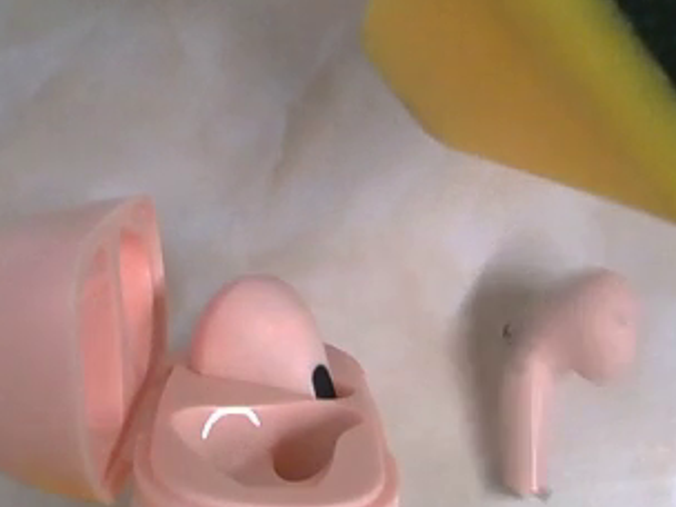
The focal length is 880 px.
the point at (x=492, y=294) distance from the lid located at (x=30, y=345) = 87 mm
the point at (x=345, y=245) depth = 134 mm
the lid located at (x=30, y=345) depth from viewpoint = 59 mm
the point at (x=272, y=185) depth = 135 mm
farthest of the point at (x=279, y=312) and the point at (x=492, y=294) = the point at (x=492, y=294)
